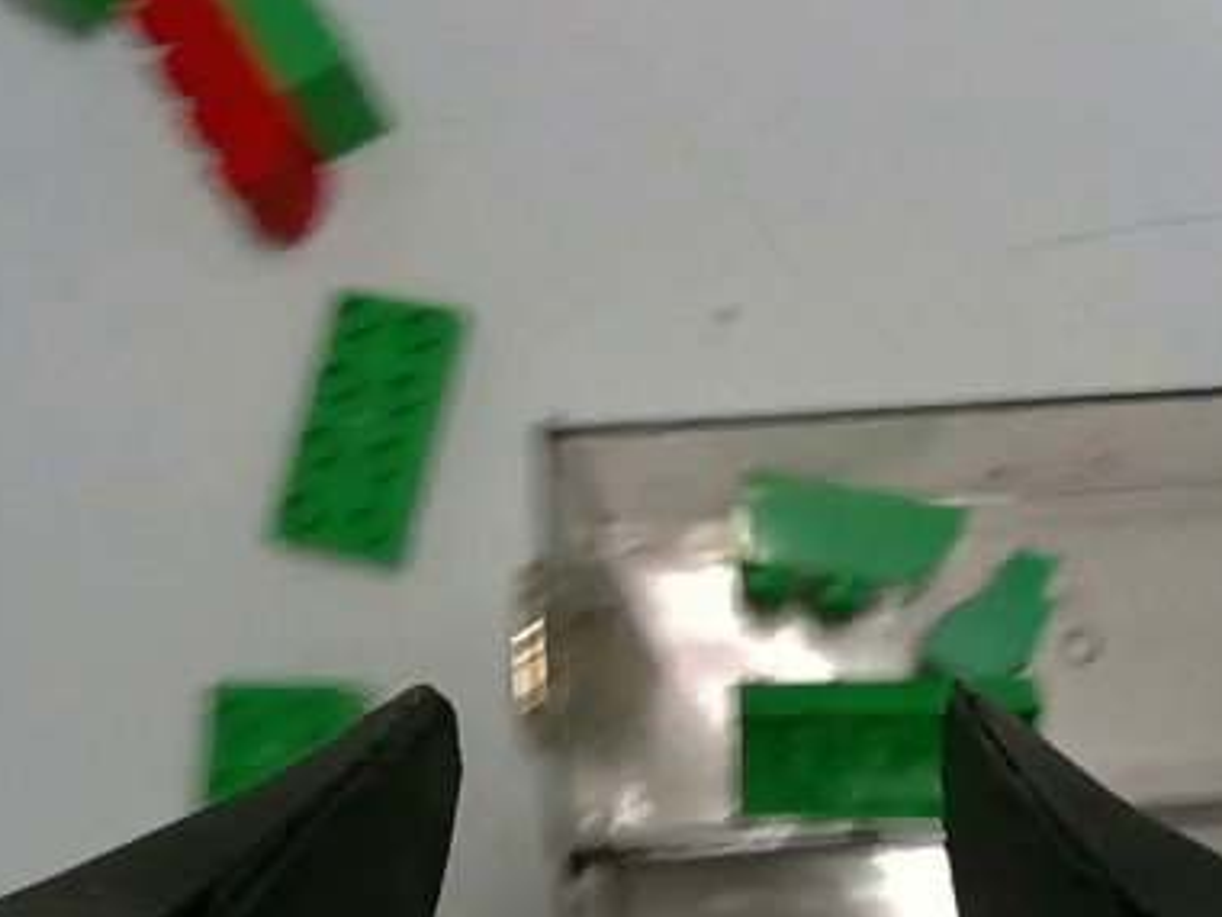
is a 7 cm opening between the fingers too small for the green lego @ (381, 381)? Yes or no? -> no
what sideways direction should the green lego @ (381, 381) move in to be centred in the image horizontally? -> right
